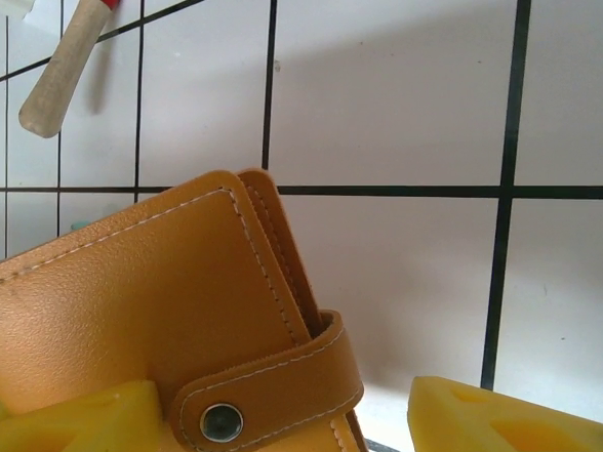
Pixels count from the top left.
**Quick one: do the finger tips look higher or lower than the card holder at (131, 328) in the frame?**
The finger tips are lower in the frame.

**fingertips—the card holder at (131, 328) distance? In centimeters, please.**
3.8 centimetres in a straight line.

